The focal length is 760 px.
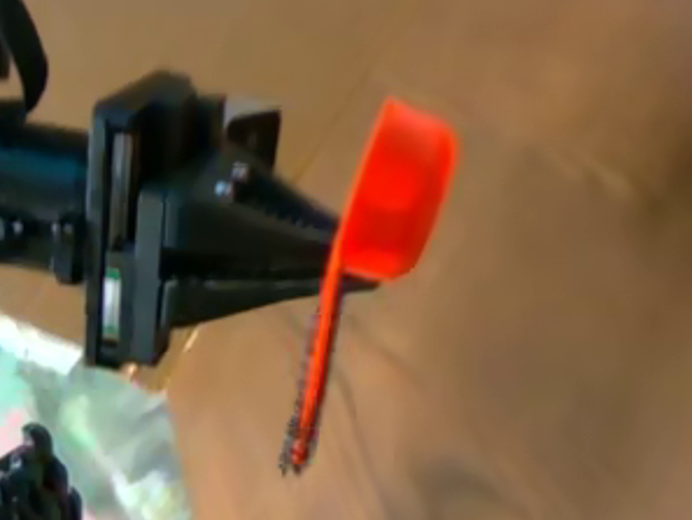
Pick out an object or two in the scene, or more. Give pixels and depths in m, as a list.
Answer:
- scoop [399,192]: 0.249 m

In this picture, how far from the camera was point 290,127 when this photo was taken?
886mm

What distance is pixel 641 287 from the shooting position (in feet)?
1.374

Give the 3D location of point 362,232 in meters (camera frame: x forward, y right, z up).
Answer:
(0.249, 0.006, 0.010)

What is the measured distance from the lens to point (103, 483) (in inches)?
39.64

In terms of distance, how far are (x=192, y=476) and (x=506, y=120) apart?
46.1 centimetres

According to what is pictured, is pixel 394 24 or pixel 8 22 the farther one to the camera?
pixel 394 24

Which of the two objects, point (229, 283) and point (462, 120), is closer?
point (229, 283)

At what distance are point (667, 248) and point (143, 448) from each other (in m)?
0.779

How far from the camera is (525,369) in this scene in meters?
0.465

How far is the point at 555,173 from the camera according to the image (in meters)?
0.524

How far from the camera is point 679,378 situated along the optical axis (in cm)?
37.5

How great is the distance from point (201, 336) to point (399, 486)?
0.465 metres

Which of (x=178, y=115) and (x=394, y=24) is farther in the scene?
(x=394, y=24)

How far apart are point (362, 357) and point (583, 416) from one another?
0.767 ft

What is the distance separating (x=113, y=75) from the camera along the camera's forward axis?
0.811 metres

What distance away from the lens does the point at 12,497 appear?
88mm

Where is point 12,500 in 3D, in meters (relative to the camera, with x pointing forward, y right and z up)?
(0.088, -0.037, -0.027)
